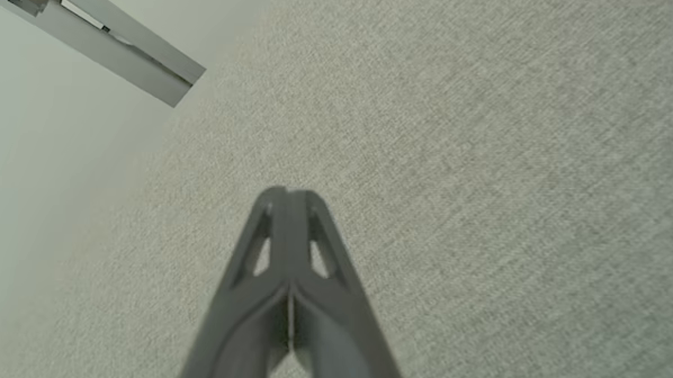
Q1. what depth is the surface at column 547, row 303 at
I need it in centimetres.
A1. 15.4 cm.

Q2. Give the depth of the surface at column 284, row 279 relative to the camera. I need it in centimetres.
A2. 8.0 cm.

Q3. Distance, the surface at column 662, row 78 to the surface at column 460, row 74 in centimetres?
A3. 6.6 cm.

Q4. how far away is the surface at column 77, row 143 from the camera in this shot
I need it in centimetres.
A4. 72.8 cm.

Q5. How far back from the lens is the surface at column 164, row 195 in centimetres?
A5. 34.1 cm.

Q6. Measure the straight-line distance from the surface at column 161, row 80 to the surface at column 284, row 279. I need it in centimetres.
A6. 70.4 cm.

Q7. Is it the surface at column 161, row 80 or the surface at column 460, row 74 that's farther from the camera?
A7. The surface at column 161, row 80.

